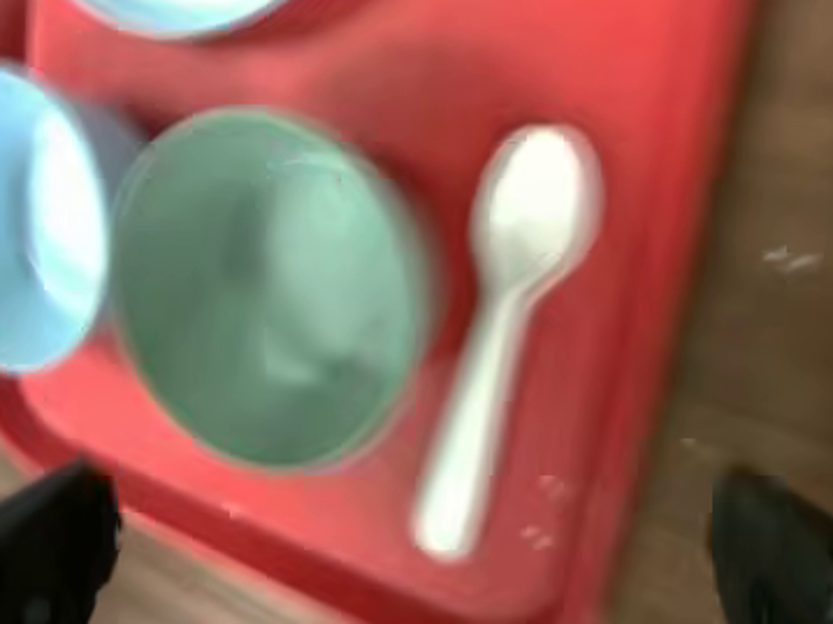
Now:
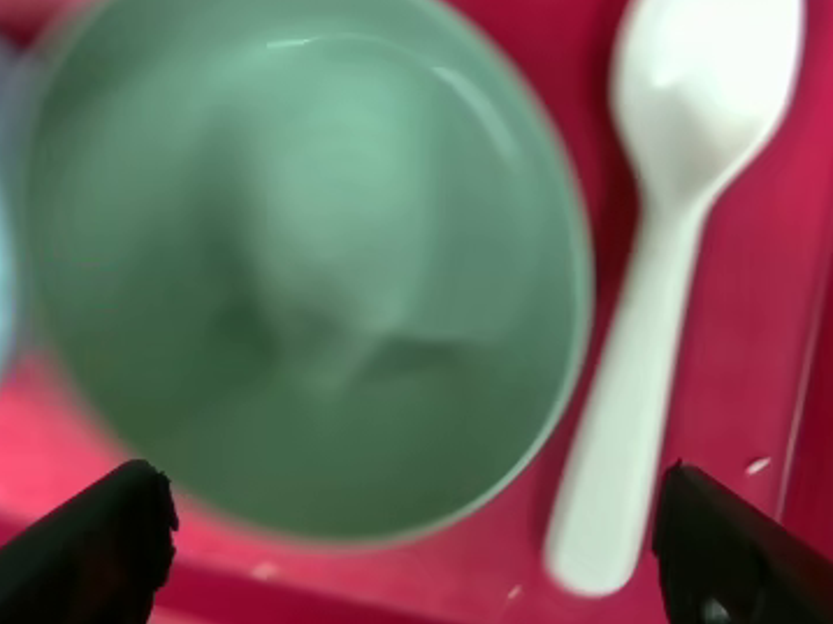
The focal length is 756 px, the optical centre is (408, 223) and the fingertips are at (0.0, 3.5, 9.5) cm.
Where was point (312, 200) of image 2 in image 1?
[289, 258]
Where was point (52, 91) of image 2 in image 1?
[152, 176]
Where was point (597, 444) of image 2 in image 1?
[452, 453]
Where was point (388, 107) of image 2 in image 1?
[339, 211]
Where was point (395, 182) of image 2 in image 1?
[336, 257]
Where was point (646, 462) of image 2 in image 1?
[476, 468]
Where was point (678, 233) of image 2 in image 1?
[500, 313]
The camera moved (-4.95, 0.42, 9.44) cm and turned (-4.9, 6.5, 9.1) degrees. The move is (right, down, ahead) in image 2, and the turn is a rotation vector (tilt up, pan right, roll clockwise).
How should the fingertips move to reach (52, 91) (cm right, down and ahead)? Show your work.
Match in image 1: (152, 176)
Lens distortion: small
Corrected for the turn = (152, 176) rotated by (4.9, -6.5, -9.1) degrees = (40, 158)
Parallax in y = 158 − 91 = 67 px
Pixels from centre = 158 − 223 = -65 px
Depth = (focal length × move down − pixels from centre × move ahead) ÷ parallax = (756 × 0.42 − (-65) × 9.44) ÷ 67 = (317.52 − (-613.6)) ÷ 67 = 931.12 ÷ 67 = 13.9 cm
Right of the camera = (x − centre x) × depth ÷ focal length = (52 − 408) × 13.9 ÷ 756 = -6.5 cm
Down from the camera = (y − centre y) × depth ÷ focal length = (91 − 223) × 13.9 ÷ 756 = -2.4 cm
Offset = (right, down, depth) − fingertips = (-6.5, -2.4, 13.9) − (0.0, 3.5, 9.5) = (-6.5, -5.9, 4.4) cm
If I closed now, would that point be between the fingertips? no
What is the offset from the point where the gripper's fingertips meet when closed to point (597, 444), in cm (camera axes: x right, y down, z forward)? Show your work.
Match in image 1: (452, 453)
Lens distortion: small
Corrected for the turn = (452, 453) rotated by (4.9, -6.5, -9.1) degrees = (396, 381)
Parallax in x = 396 − 597 = -201 px
Pixels from centre = 396 − 408 = -12 px
Depth = (focal length × move right − pixels from centre × move ahead) ÷ parallax = (756 × (-4.95) − (-12) × 9.44) ÷ (-201) = (-3742.2 − (-113.28)) ÷ (-201) = -3628.92 ÷ (-201) = 18.1 cm
Right of the camera = (x − centre x) × depth ÷ focal length = (597 − 408) × 18.1 ÷ 756 = 4.5 cm
Down from the camera = (y − centre y) × depth ÷ focal length = (444 − 223) × 18.1 ÷ 756 = 5.3 cm
Offset = (right, down, depth) − fingertips = (4.5, 5.3, 18.1) − (0.0, 3.5, 9.5) = (4.5, 1.8, 8.6) cm
If I closed now, would that point be between the fingertips? no
